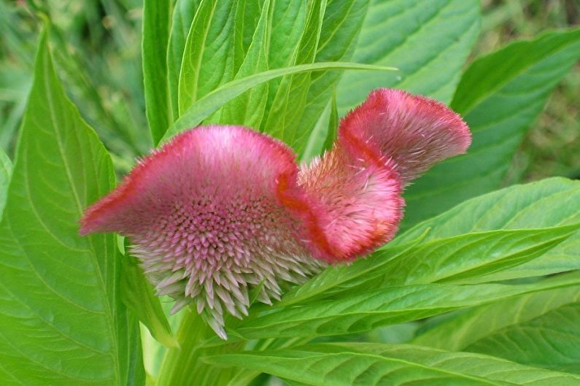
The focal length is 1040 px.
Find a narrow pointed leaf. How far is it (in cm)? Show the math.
Position in the image: (247, 84)
Opposite edges: (164, 136), (392, 68)
Span in the image = √((392 − 164)² + (136 − 68)²) = 238 px
Real span ≈ 5.2 cm
Distance from the camera = focal length × real span ÷ span in the image = 1040 × 5.2 ÷ 238 = 22.7 cm
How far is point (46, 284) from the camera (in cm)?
23.9
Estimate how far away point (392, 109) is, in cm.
24.2
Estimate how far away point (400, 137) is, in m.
0.24
